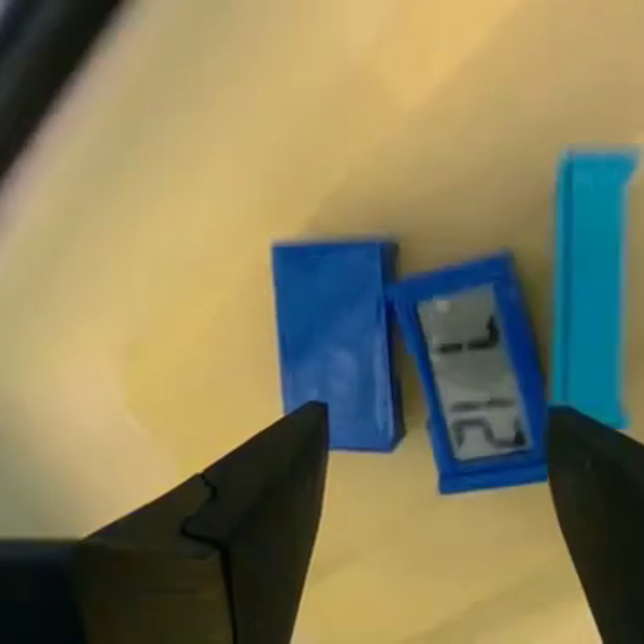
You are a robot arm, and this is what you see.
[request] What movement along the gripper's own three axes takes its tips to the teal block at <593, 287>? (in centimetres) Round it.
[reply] 4 centimetres right, 2 centimetres up and 3 centimetres forward in the gripper frame.
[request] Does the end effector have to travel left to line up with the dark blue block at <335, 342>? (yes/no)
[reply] Yes
